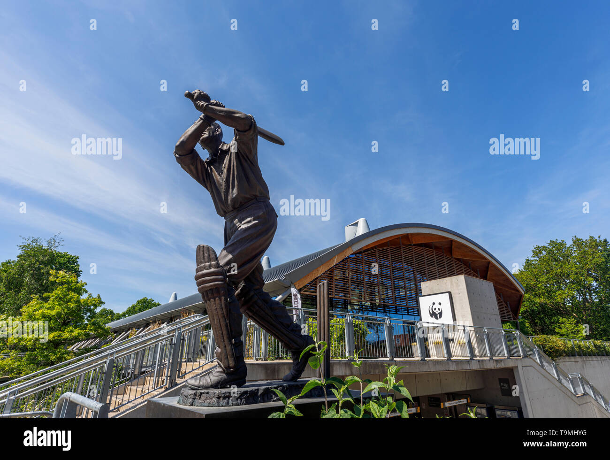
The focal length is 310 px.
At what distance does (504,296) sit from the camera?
104 ft

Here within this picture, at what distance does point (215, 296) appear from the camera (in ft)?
9.11

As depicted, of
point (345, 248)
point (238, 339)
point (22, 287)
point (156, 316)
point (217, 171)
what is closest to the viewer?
point (238, 339)

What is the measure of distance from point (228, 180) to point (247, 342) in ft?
19.0

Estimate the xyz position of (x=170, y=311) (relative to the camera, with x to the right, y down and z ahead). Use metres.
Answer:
(-9.73, 5.93, 22.28)

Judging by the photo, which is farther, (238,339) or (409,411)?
(409,411)

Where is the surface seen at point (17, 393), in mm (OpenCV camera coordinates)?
(-6229, 3534, 6672)

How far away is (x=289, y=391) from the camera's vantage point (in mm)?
2758

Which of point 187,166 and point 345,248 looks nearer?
point 187,166

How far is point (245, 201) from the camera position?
326cm

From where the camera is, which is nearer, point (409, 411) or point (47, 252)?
point (409, 411)

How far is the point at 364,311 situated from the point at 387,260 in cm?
467

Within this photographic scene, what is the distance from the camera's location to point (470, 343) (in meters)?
11.2

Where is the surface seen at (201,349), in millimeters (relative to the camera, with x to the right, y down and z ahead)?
(-3059, 3545, 9102)

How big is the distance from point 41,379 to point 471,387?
1428 centimetres

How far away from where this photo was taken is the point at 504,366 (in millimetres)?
12141

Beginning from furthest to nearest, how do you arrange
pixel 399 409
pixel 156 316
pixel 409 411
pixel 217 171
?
pixel 156 316, pixel 409 411, pixel 217 171, pixel 399 409

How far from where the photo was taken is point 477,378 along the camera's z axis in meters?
13.3

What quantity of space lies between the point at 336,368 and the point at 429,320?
915cm

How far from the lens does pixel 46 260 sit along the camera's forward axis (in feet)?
114

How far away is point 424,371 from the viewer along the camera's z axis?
363 inches

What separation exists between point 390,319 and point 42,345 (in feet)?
47.5

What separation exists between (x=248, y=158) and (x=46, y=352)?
15.4 meters
